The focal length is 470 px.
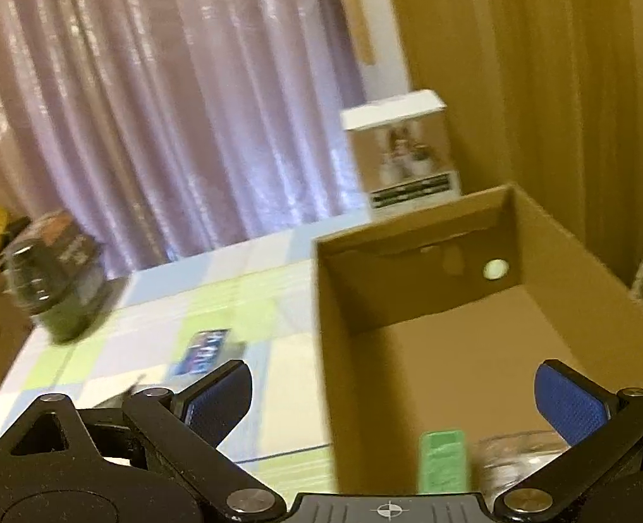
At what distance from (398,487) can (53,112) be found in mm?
1625

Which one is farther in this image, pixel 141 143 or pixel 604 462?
pixel 141 143

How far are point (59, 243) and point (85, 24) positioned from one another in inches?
40.51

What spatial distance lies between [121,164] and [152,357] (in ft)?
3.691

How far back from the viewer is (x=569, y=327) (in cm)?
38.8

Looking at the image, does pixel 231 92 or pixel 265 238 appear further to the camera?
pixel 231 92

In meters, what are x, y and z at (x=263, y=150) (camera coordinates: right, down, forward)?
(-0.202, -0.376, 1.593)

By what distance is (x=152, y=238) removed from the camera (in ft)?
5.486

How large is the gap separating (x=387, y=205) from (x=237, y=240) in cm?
120.1

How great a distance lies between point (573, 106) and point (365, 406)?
63.3 centimetres

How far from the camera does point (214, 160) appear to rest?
1.612 meters

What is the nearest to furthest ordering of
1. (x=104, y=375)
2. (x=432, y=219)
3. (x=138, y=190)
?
(x=432, y=219) → (x=104, y=375) → (x=138, y=190)

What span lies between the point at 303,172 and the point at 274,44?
456 mm

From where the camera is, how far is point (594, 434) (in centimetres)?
6.8

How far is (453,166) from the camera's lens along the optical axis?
598mm

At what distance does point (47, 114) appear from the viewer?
1416 millimetres

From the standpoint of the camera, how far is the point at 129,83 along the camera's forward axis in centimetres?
143.5

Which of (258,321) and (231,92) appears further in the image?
(231,92)

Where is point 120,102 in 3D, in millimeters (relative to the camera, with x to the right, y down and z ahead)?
(-694, -523, 1440)

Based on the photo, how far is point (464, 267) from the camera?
484 mm

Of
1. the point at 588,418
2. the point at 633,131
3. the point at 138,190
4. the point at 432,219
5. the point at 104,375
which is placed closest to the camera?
the point at 588,418

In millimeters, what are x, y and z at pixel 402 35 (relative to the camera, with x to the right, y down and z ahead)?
(115, -344, 655)

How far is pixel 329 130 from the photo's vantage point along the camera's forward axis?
5.089ft
